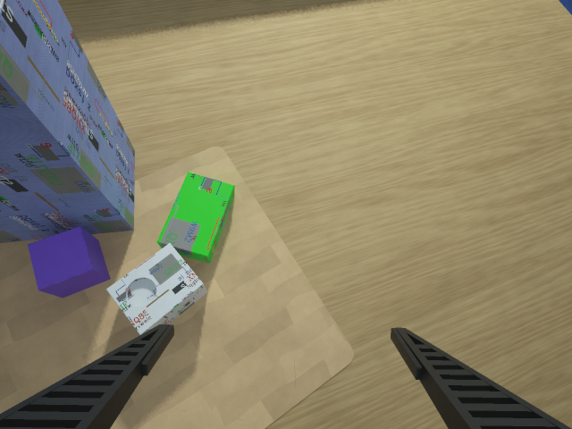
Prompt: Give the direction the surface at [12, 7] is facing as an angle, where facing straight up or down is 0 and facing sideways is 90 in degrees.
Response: 90°.

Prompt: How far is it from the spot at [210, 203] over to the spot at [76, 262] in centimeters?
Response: 14.8 cm.

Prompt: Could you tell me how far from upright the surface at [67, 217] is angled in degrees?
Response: 0°.

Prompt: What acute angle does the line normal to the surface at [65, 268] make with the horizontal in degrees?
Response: 90°.

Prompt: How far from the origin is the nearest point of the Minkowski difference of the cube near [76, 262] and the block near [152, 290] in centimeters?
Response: 2.5 cm.

